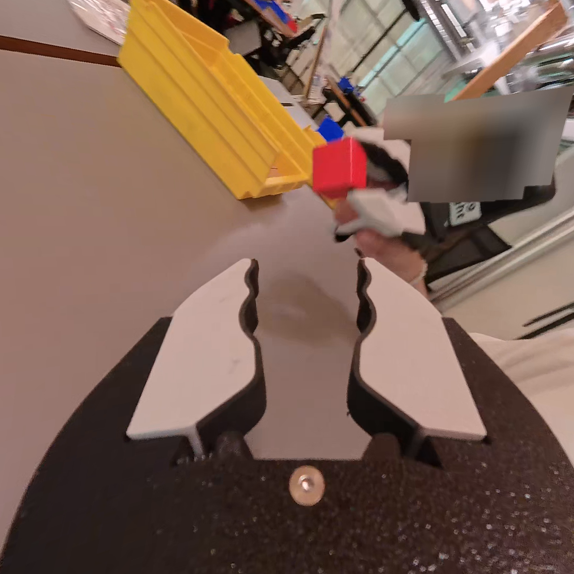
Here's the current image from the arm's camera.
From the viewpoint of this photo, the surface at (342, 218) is 28.3 cm away.
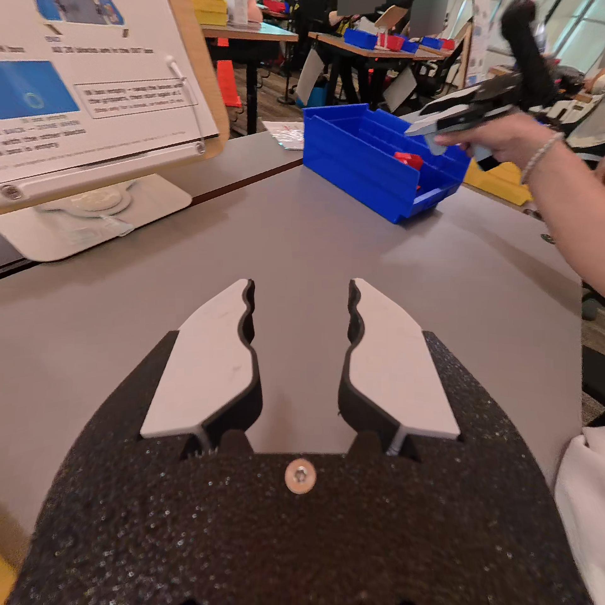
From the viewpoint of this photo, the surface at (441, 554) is 4.0 cm away.
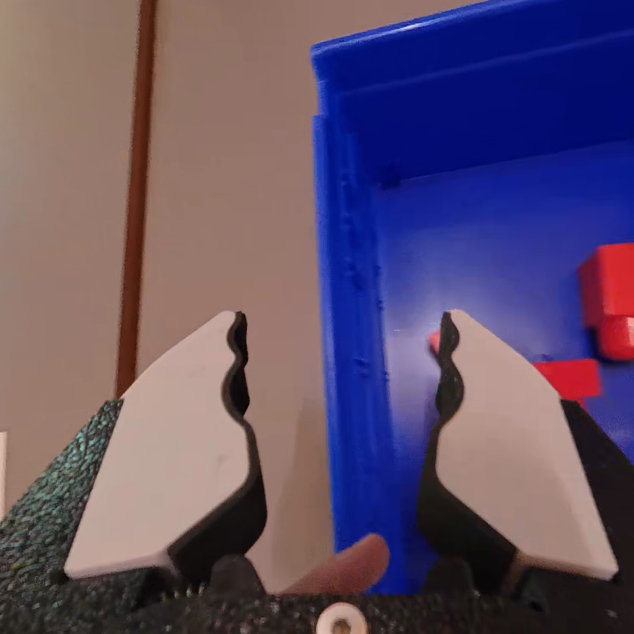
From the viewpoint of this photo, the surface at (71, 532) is 6.4 cm away.
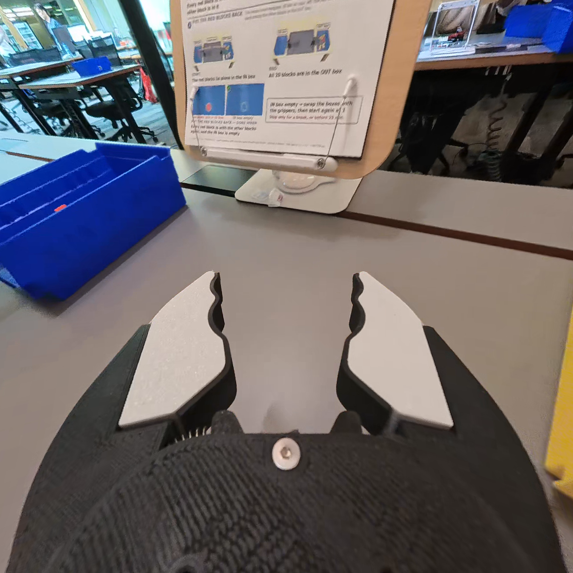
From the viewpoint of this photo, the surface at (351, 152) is 29.1 cm away.
